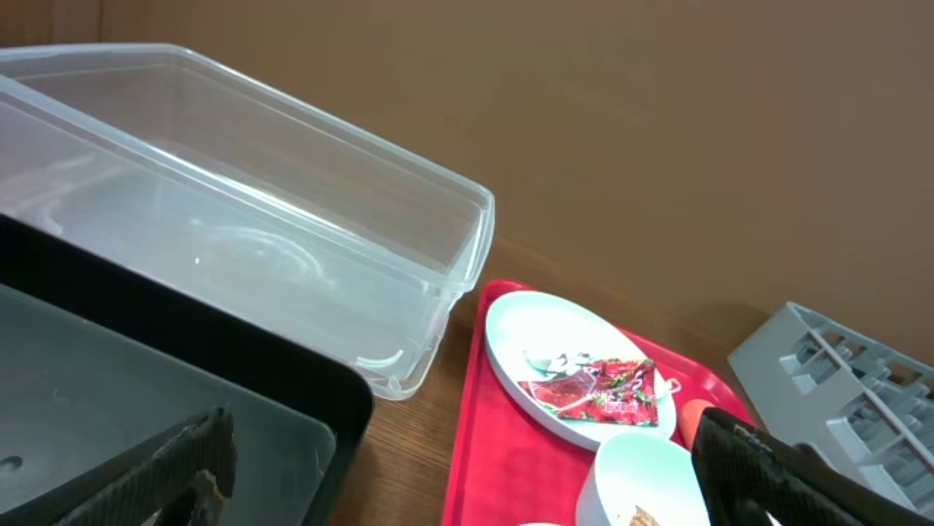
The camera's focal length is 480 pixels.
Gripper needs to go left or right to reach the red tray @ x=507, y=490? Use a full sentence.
Horizontally, the red tray @ x=507, y=490 is offset from the gripper to the right.

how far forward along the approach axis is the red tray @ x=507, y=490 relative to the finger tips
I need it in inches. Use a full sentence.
In the gripper's forward direction, the gap from the tips to the red tray @ x=507, y=490 measures 5.3 inches.

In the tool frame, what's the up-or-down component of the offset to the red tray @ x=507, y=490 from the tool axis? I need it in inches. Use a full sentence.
In the tool frame, the up-or-down offset from the tool line to the red tray @ x=507, y=490 is 7.3 inches down.

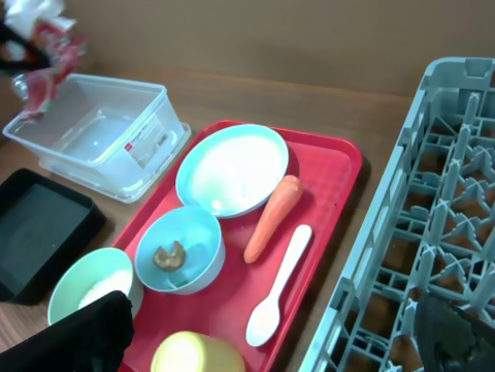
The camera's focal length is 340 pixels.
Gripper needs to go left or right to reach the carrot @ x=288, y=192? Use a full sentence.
Horizontally, the carrot @ x=288, y=192 is offset from the gripper to the right.

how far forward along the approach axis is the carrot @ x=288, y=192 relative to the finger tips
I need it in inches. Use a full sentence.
In the gripper's forward direction, the gap from the tips to the carrot @ x=288, y=192 measures 13.0 inches.

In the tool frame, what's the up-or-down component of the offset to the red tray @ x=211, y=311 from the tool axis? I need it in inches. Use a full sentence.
In the tool frame, the up-or-down offset from the tool line to the red tray @ x=211, y=311 is 9.4 inches down.

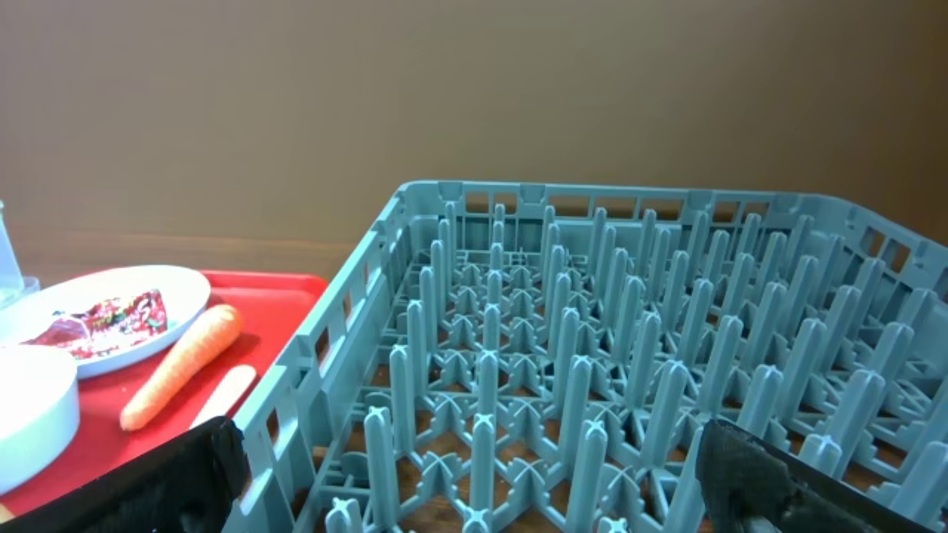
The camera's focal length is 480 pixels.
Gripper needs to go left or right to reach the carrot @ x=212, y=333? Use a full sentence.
Horizontally, the carrot @ x=212, y=333 is offset from the gripper to the left.

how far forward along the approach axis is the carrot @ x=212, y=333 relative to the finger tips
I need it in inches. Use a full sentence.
In the gripper's forward direction, the gap from the tips to the carrot @ x=212, y=333 measures 10.5 inches.

